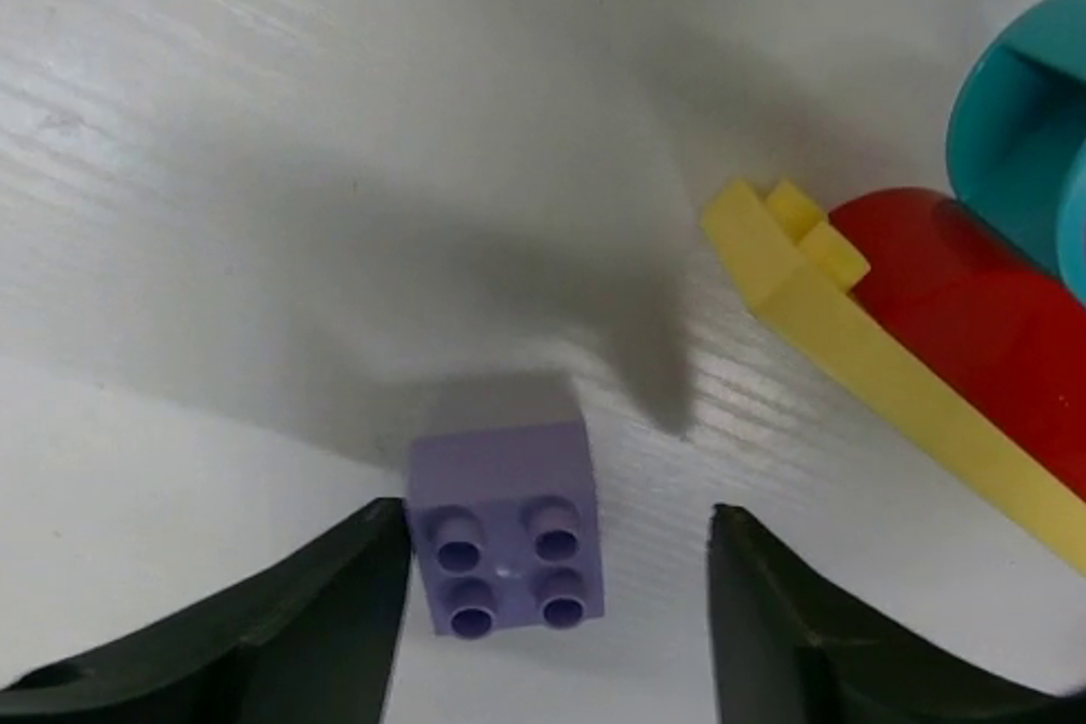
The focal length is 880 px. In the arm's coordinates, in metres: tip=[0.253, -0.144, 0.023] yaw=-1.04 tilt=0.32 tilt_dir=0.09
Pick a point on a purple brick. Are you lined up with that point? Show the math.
Purple brick: pixel (503, 511)
Where the gripper would land: (544, 523)
Gap right in the picture ≈ -0.007 m
Gap up in the picture ≈ 0.008 m
Picture right, in the arm's axes = (cos(yaw), sin(yaw)) = (cos(-1.04), sin(-1.04)) = (0.506, -0.862)
Picture up, in the arm's axes = (-sin(yaw), cos(yaw)) = (0.862, 0.506)
Move = gap right * picture right + gap up * picture up = -0.007 * (0.506, -0.862) + 0.008 * (0.862, 0.506) = (0.003, 0.010) m
Goal = tip + move = (0.253, -0.144) + (0.003, 0.010) = (0.256, -0.134) m
Length of the move = sqrt(0.003^2 + 0.010^2) = 0.010 m
Lined up (within 0.02 m)? 0.010 < 0.02, so yes
